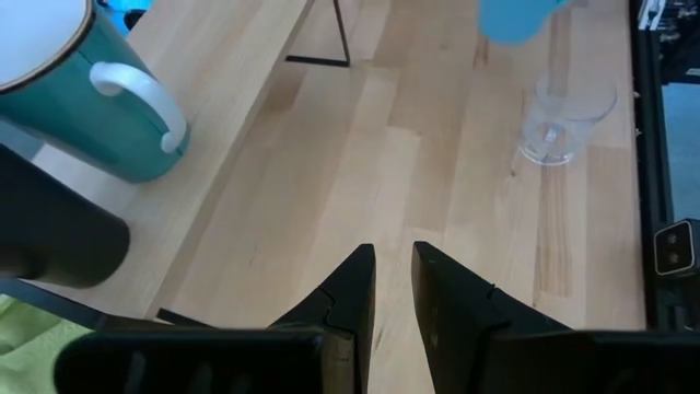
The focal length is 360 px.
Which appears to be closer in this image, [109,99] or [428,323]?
[428,323]

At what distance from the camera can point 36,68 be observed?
0.622 ft

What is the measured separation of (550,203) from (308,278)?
0.28m

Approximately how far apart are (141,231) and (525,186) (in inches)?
15.12

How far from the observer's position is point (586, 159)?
0.41 metres

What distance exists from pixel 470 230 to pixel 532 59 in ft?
0.88

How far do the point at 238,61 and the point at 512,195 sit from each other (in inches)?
12.69

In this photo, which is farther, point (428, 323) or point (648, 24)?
point (648, 24)

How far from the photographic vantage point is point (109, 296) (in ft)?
0.83

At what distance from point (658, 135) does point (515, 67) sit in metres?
0.18

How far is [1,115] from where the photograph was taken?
20.3 centimetres

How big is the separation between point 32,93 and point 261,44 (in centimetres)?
20.1

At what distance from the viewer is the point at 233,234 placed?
429mm

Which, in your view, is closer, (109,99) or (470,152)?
(109,99)

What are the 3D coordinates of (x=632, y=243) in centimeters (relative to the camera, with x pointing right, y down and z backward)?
(28.6, 4.3, -35.8)

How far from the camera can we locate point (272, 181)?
0.45 meters

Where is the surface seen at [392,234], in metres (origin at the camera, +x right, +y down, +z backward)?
(0.044, 0.038, -0.398)

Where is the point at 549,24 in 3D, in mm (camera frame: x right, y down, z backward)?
(281, -253, -502)

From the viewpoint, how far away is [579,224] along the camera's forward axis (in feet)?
1.23

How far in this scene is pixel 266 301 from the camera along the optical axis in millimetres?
387

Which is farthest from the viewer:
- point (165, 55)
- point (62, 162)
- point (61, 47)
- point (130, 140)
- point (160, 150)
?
point (165, 55)

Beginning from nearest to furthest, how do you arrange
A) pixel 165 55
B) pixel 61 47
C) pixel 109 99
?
1. pixel 61 47
2. pixel 109 99
3. pixel 165 55

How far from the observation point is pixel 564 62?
0.47 metres
